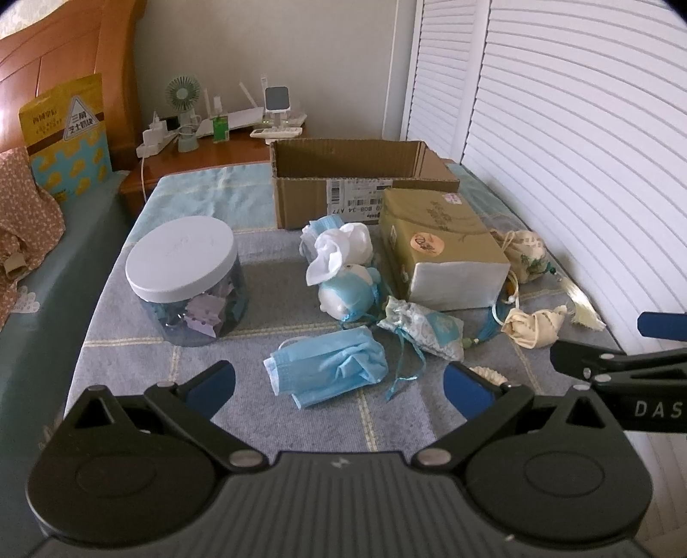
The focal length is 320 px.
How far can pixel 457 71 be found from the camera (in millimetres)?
592

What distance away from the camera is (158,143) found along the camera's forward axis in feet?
2.34

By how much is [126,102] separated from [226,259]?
2.640ft

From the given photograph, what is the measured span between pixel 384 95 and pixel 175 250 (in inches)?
38.51

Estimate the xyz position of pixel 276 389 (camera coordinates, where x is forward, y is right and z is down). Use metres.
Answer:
(0.202, -0.043, 0.067)

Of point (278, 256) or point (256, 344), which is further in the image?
point (278, 256)

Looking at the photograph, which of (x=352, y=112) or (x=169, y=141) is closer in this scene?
(x=169, y=141)

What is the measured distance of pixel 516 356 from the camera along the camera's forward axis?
0.838 feet

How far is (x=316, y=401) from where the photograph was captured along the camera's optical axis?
216mm

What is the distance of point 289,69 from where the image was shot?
2.713ft

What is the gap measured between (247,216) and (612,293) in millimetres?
476

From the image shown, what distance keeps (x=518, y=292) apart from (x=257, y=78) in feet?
3.16

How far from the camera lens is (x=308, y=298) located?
11.75 inches

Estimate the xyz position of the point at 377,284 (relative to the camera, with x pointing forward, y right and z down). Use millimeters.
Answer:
(271, 31, -4)

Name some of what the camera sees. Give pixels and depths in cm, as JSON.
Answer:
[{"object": "open cardboard box", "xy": [357, 180], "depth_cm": 33.7}, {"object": "blue-white plush", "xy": [350, 292], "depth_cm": 25.2}, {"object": "patterned drawstring pouch", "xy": [423, 330], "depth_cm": 24.4}, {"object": "nightstand", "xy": [205, 150], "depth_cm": 72.2}, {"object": "white tissue wad", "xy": [338, 248], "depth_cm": 24.7}, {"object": "blue face mask", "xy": [331, 371], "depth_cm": 21.6}]

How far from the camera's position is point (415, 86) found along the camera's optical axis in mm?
844

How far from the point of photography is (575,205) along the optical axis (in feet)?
1.09

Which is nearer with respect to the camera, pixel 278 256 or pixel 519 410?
pixel 519 410
